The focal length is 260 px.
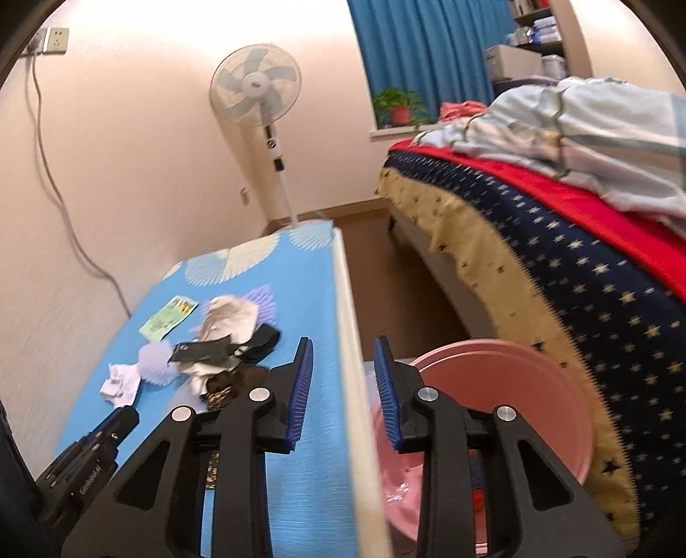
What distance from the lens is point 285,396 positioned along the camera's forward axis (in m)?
0.080

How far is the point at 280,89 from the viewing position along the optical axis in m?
0.984

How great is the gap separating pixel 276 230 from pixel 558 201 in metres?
1.485

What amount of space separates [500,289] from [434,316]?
457 millimetres

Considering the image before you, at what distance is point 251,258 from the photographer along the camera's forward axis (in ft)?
1.811

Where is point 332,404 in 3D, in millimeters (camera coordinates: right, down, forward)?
(-9, 111, 220)

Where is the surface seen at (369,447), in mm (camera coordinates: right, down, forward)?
(21, 134, 183)

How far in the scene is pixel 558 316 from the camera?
0.730ft

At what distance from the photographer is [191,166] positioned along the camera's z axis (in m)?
0.769

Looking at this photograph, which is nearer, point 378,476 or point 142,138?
point 378,476

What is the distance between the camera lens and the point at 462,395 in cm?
31.3

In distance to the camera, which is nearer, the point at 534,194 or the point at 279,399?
the point at 279,399

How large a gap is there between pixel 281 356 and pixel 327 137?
1422 mm

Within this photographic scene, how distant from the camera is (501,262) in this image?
334mm

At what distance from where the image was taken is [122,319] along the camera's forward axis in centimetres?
41.0

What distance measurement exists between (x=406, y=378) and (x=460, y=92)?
2504mm

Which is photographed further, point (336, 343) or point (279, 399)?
point (336, 343)

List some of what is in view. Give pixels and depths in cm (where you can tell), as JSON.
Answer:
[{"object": "standing fan", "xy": [257, 90], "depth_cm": 91.7}, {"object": "cable", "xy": [54, 187]}, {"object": "bed", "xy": [557, 241], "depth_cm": 20.5}, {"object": "pink basin", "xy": [505, 386], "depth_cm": 28.3}]
